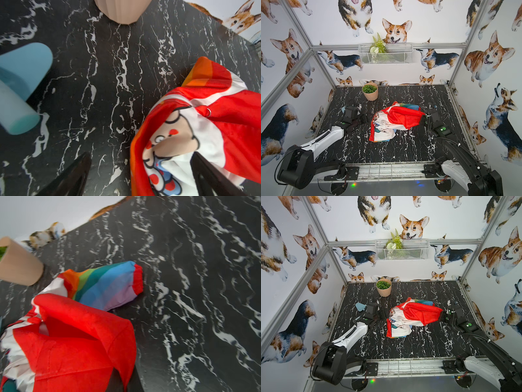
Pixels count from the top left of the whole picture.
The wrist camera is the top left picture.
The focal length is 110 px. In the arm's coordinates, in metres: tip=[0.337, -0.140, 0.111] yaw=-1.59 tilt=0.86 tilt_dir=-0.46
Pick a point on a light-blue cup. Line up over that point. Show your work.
Light-blue cup: at (14, 85)
Where the gripper would land: (115, 145)
Error right in the picture ≈ -0.135 m
Error up in the picture ≈ 0.072 m
Picture right, in the arm's axes = (cos(yaw), sin(yaw)) = (cos(-1.59), sin(-1.59)) = (-0.019, -1.000)
Picture up, in the arm's axes = (-sin(yaw), cos(yaw)) = (1.000, -0.019)
Move = error right * picture right + error up * picture up = -0.135 * (-0.019, -1.000) + 0.072 * (1.000, -0.019) = (0.075, 0.134) m
Target = tip + move = (0.337, -0.140) + (0.075, 0.134) = (0.412, -0.006) m
Length of the move = sqrt(0.075^2 + 0.134^2) = 0.154 m
Lined up before moving (within 0.02 m)? 0.154 >= 0.02, so no
